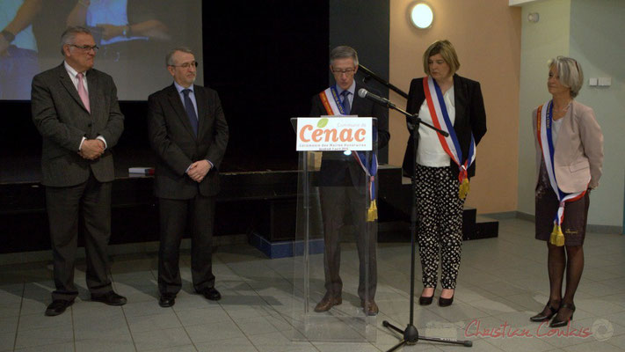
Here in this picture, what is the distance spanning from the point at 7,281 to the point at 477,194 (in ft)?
14.8

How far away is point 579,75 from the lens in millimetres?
3441

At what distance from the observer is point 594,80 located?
6020 mm

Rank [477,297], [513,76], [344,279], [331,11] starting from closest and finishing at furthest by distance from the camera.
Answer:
[344,279]
[477,297]
[331,11]
[513,76]

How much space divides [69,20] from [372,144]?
4.26 meters

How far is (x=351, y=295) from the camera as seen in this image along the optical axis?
3416 millimetres

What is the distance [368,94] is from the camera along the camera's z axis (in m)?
2.97

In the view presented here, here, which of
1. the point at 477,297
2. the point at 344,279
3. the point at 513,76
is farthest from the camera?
the point at 513,76

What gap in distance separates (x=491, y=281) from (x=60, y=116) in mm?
3062

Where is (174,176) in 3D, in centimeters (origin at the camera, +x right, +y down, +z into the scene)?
(-85, 0, 395)

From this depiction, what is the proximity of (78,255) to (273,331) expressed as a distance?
2.45 m

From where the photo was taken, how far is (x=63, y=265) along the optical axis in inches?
154

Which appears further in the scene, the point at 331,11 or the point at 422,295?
the point at 331,11

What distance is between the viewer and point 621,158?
6.05 m

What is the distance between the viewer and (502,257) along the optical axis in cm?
520

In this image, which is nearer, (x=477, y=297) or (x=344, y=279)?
(x=344, y=279)

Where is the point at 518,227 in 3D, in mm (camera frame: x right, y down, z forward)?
(2071, 518, 6418)

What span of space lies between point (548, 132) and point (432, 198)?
0.77m

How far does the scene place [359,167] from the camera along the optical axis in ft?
10.8

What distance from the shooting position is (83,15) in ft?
20.5

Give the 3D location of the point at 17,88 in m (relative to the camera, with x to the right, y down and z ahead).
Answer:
(-2.84, -0.84, 6.12)

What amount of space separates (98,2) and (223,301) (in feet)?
12.2

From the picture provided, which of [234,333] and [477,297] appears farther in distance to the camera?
[477,297]
